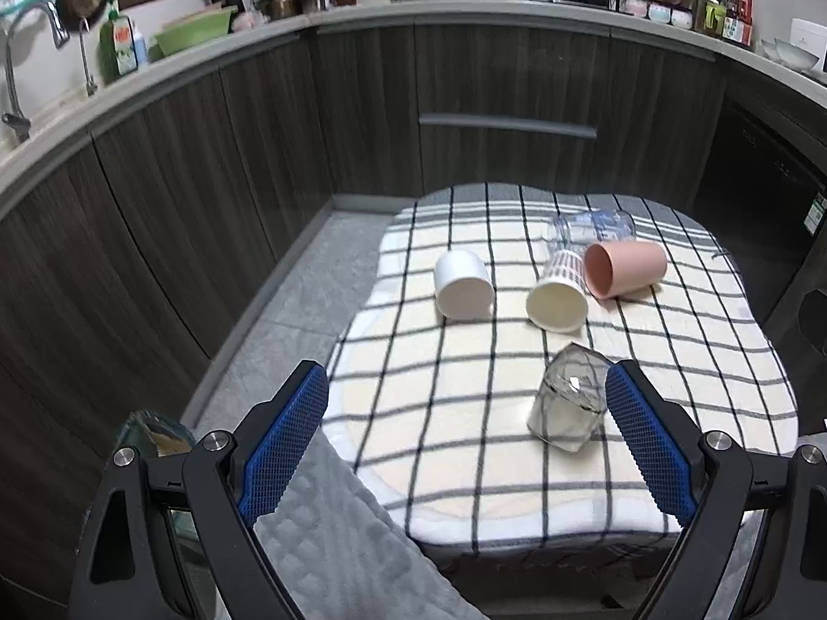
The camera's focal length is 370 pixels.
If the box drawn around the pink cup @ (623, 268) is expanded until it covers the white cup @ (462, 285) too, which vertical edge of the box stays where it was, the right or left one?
Right.

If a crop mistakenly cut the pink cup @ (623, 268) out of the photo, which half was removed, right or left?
Right.

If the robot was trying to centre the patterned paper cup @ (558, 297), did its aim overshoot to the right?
No.

